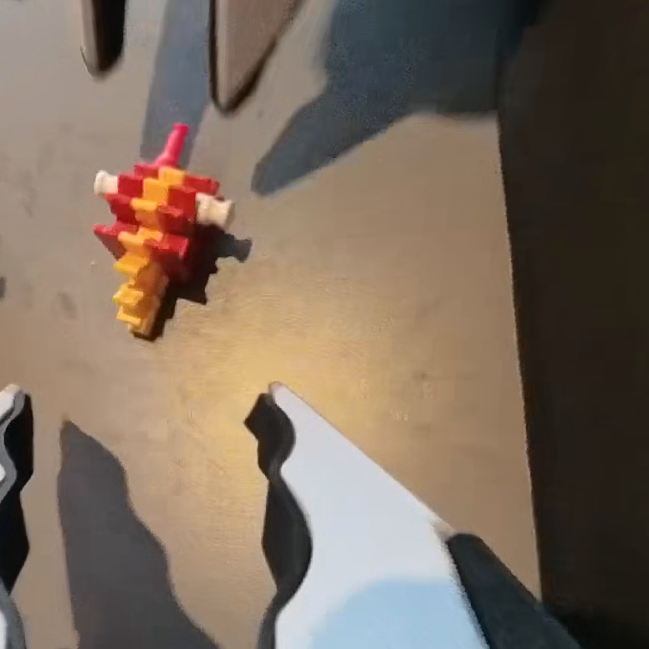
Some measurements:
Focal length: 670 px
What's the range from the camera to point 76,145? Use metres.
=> Somewhere near 0.181 m.
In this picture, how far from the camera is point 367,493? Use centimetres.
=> Approximately 10.3 cm.
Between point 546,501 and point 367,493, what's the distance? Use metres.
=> Somewhere around 0.051 m.
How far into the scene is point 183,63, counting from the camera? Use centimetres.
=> I'd say 18.5 cm.
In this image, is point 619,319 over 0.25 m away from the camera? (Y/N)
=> N
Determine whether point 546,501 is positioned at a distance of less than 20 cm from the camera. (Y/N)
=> Y
